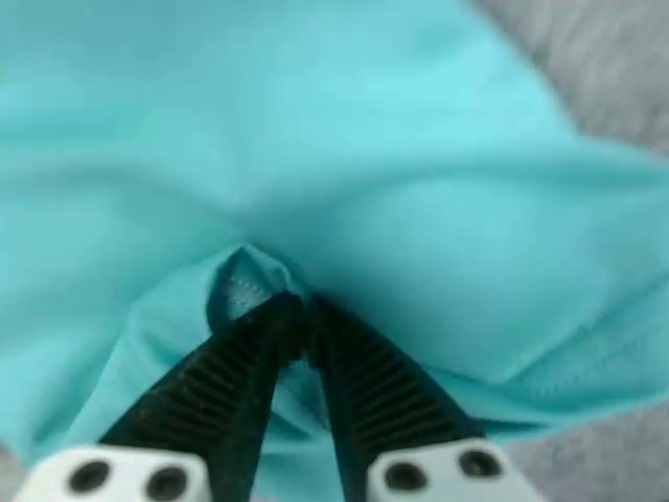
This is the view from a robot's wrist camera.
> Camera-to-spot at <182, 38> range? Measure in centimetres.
About 10.5 cm.
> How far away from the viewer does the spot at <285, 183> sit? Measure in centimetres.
About 11.6 cm.
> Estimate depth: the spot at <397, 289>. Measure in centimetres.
About 12.5 cm.
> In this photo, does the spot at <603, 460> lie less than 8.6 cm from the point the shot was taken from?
No.
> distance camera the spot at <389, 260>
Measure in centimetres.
About 12.2 cm.
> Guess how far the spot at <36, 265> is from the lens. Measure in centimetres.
About 13.6 cm.
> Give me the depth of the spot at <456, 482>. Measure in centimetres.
About 7.3 cm.
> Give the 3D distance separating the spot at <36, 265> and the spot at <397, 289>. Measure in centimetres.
About 10.3 cm.
